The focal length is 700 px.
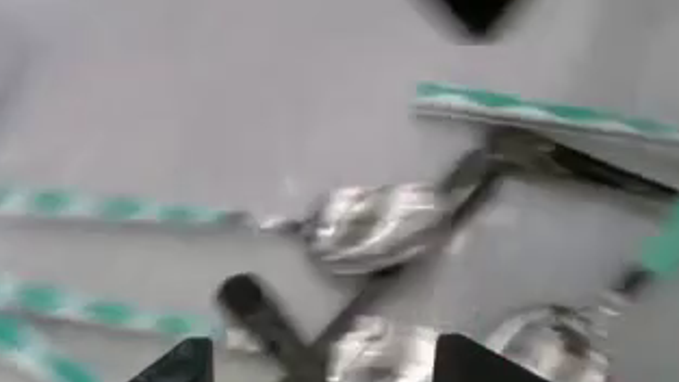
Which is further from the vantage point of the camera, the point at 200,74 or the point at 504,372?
the point at 200,74

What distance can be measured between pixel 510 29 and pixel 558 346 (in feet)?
0.473

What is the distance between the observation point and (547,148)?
0.271 meters

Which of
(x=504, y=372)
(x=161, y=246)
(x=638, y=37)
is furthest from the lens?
(x=638, y=37)

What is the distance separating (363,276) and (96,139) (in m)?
0.130

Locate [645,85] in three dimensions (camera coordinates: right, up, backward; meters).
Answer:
(0.115, 0.039, -0.288)

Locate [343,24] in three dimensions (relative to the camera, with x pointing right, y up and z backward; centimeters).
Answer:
(0.1, 7.2, -31.6)

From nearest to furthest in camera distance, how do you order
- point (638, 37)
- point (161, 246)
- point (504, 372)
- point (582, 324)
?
point (504, 372)
point (582, 324)
point (161, 246)
point (638, 37)

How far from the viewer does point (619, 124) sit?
0.268m

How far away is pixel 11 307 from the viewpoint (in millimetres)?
241

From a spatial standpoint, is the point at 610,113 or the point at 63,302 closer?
the point at 63,302

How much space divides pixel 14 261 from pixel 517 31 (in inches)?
8.85

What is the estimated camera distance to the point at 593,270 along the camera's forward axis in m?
0.249

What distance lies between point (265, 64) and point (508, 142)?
4.21 inches

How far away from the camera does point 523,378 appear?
0.089 metres

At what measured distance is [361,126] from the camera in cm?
28.6

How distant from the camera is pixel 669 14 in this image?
30.7 centimetres

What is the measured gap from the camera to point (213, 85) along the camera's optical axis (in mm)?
303

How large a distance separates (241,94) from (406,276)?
0.108m

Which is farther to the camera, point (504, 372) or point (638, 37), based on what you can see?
point (638, 37)

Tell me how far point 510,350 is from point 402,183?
7.8 cm

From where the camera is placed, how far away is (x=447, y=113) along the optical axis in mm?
281

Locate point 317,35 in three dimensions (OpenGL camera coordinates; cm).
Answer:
(-1.1, 6.7, -31.4)
